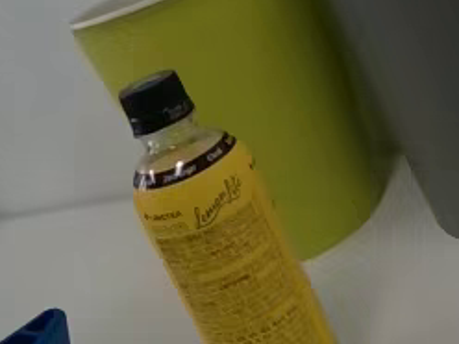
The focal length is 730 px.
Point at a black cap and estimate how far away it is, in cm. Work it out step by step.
Pixel: (160, 100)
Edge pixels: (127, 116), (181, 88)
Span in the image = sqrt((181 - 127)^2 + (116 - 88)^2) = 61 px
Physical span: about 2.9 cm
Distance from the camera = focal length * physical span / span in the image = 730 * 2.9 / 61 = 34.7 cm
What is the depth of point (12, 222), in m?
0.909
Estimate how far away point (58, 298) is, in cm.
66.1
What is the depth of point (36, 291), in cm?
69.5
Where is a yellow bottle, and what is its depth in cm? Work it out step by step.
Pixel: (206, 208)
Edge pixels: (174, 283), (282, 234)
Span in the image = sqrt((282 - 174)^2 + (283 - 234)^2) = 119 px
Physical span: about 5.8 cm
Distance from the camera = focal length * physical span / span in the image = 730 * 5.8 / 119 = 35.6 cm
